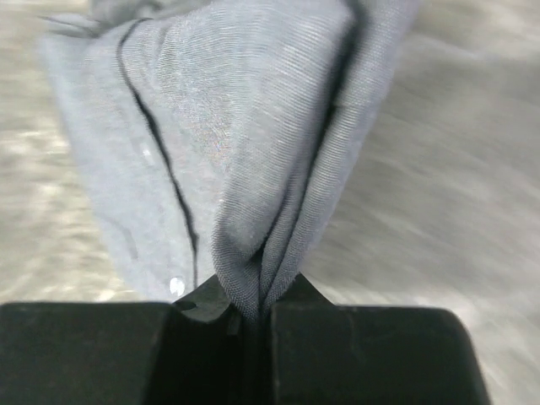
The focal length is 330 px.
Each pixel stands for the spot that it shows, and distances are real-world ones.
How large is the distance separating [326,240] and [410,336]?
0.728 feet

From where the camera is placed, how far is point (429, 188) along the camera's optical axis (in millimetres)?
211

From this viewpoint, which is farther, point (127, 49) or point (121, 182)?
point (121, 182)

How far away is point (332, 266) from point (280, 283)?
18.0 centimetres

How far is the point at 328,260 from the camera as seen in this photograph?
26.0 cm

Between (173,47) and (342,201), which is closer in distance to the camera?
(173,47)

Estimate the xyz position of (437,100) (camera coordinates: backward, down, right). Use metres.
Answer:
(-0.186, -0.057, 0.091)

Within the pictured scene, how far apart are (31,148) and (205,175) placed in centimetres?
17.3

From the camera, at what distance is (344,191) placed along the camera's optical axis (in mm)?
229

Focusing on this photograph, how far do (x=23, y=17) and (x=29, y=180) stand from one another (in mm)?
143

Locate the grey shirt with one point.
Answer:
(236,152)

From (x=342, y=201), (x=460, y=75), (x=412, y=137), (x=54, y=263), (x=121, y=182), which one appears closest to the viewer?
(x=460, y=75)

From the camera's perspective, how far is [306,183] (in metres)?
0.105

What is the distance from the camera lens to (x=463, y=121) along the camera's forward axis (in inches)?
7.40

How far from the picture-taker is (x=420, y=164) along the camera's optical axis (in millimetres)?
205

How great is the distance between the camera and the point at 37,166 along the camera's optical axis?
29.4 centimetres

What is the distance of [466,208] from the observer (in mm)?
211

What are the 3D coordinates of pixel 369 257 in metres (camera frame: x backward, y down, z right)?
(-0.248, 0.043, 0.069)
